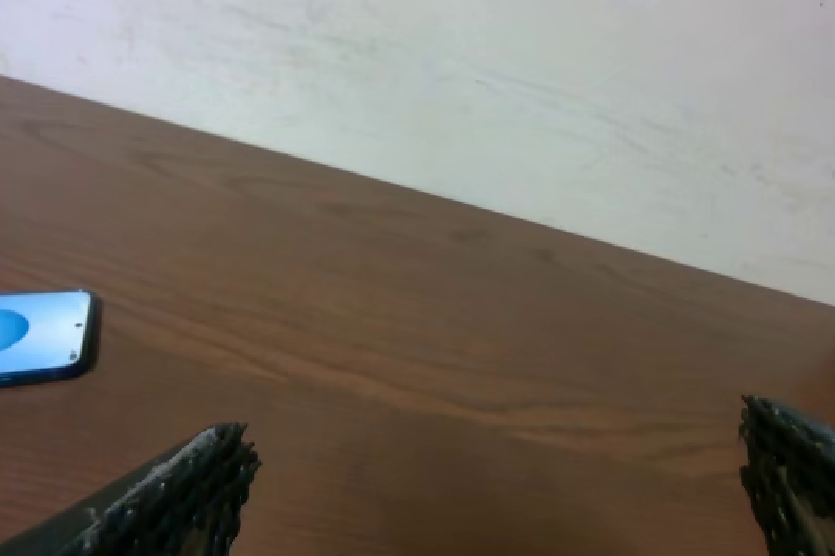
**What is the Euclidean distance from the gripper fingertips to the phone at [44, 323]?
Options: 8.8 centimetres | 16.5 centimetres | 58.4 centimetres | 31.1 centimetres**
31.1 centimetres

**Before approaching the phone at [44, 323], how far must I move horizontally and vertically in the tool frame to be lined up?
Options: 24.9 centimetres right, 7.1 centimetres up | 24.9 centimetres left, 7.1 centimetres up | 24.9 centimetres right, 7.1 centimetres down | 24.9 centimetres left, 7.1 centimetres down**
24.9 centimetres left, 7.1 centimetres down

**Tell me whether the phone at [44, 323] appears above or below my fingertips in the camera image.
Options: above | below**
above

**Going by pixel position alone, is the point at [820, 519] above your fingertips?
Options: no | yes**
no

